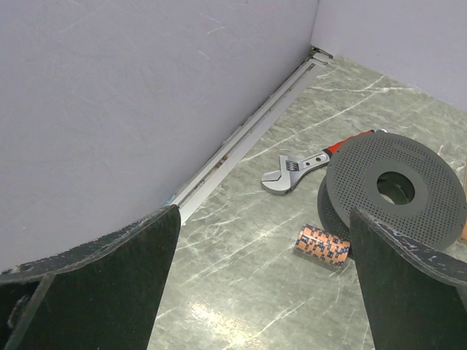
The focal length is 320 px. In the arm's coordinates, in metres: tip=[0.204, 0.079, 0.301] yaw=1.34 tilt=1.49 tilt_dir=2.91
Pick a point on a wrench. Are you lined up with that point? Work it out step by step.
Wrench: at (280, 180)
Going straight down, the gripper lands at: (244, 324)
Gap right in the picture ≈ 0.041 m
Gap up in the picture ≈ 0.205 m
Picture right, in the arm's axes = (cos(yaw), sin(yaw)) = (cos(1.34), sin(1.34)) = (0.229, 0.973)
Picture up, in the arm's axes = (-sin(yaw), cos(yaw)) = (-0.973, 0.229)
Move = gap right × picture right + gap up × picture up = 0.041 × (0.229, 0.973) + 0.205 × (-0.973, 0.229) = (-0.190, 0.087) m
Target = tip + move = (0.204, 0.079) + (-0.190, 0.087) = (0.014, 0.166) m
Distance to move = √((-0.190)² + 0.087²) = 0.209 m
Lined up (within 0.02 m)? 0.209 ≥ 0.02, so no
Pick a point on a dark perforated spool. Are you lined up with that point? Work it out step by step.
Dark perforated spool: at (379, 153)
Going straight down, the gripper lands at: (244, 324)
Gap right in the picture ≈ 0.183 m
Gap up in the picture ≈ 0.228 m
Picture right, in the arm's axes = (cos(yaw), sin(yaw)) = (cos(1.34), sin(1.34)) = (0.229, 0.973)
Picture up, in the arm's axes = (-sin(yaw), cos(yaw)) = (-0.973, 0.229)
Move = gap right × picture right + gap up × picture up = 0.183 × (0.229, 0.973) + 0.228 × (-0.973, 0.229) = (-0.180, 0.230) m
Target = tip + move = (0.204, 0.079) + (-0.180, 0.230) = (0.024, 0.309) m
Distance to move = √((-0.180)² + 0.230²) = 0.292 m
Lined up (within 0.02 m)? 0.292 ≥ 0.02, so no
